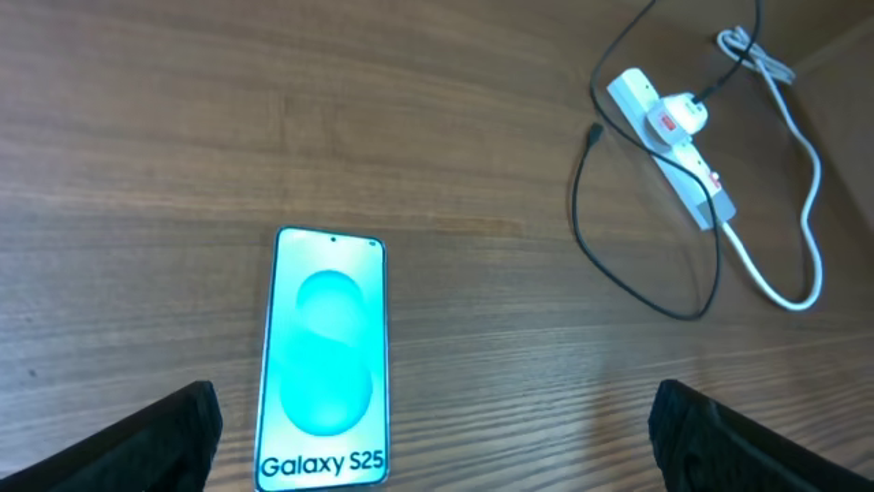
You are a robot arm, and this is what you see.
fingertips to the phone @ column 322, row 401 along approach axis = 10.8cm
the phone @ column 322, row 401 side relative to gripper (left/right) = left
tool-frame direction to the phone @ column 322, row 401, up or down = down
